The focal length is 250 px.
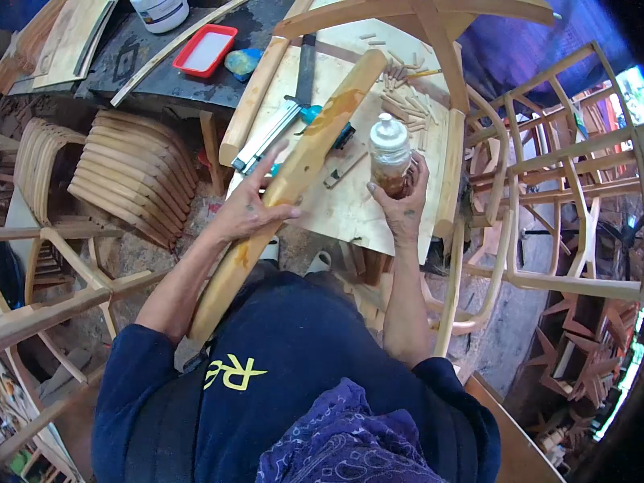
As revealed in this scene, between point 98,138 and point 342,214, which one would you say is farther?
point 98,138

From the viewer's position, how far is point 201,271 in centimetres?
33.7

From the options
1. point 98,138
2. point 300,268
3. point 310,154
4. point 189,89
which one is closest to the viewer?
point 310,154

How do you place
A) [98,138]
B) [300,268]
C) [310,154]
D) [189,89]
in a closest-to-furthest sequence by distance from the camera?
[310,154], [189,89], [98,138], [300,268]

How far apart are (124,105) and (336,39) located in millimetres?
896

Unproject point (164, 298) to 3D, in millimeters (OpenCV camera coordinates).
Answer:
(-232, 88, 309)

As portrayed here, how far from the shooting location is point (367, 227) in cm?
54.7

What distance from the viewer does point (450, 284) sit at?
0.80m

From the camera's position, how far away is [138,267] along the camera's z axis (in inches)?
46.63

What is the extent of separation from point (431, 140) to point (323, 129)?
35.2cm

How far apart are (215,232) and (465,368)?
2085 millimetres

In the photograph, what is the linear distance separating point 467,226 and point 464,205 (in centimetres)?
8.7

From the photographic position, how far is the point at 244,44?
0.49 meters

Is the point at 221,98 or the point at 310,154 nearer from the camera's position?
the point at 310,154

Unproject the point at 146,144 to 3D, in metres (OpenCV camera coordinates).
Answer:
(-0.693, -0.388, 0.752)

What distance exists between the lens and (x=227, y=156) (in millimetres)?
470

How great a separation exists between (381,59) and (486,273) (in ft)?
3.39

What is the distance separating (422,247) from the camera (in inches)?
23.14

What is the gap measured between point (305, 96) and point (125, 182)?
781mm

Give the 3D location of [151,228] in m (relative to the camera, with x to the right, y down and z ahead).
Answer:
(-0.733, -0.051, 0.886)

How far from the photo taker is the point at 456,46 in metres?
0.54

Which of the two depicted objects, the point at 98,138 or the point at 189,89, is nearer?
the point at 189,89

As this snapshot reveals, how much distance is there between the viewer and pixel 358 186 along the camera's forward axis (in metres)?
0.54
